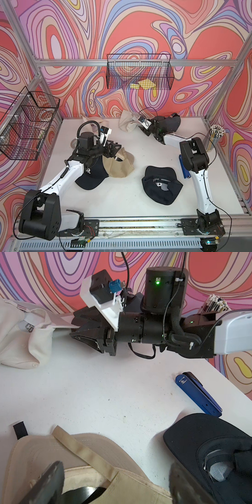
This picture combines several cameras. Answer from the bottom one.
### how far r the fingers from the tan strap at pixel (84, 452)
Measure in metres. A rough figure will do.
0.17 metres

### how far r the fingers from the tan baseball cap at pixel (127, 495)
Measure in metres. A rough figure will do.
0.15 metres

